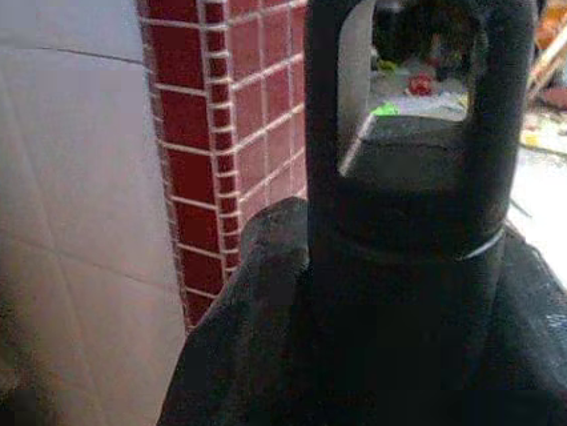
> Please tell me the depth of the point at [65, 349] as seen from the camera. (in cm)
74.1 centimetres
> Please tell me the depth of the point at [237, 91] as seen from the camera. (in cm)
42.4 centimetres
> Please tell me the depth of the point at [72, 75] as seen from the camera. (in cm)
47.8 centimetres
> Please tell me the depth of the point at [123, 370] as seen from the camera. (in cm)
69.4 centimetres
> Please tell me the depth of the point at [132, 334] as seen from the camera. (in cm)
64.2 centimetres
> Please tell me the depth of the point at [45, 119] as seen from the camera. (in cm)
52.7 centimetres
